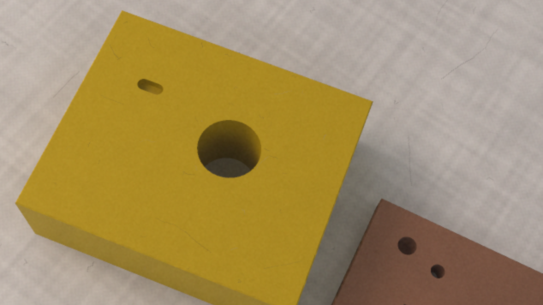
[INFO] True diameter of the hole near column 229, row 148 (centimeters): 2.5cm
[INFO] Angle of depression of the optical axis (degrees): 63°
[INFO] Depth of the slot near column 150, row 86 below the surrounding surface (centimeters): 0.3cm
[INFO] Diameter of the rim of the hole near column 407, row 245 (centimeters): 0.8cm
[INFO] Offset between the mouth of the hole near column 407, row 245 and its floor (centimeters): 0.8cm
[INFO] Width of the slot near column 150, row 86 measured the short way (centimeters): 0.5cm
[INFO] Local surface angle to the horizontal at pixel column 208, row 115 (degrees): 0°
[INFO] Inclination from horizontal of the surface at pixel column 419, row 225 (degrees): 0°
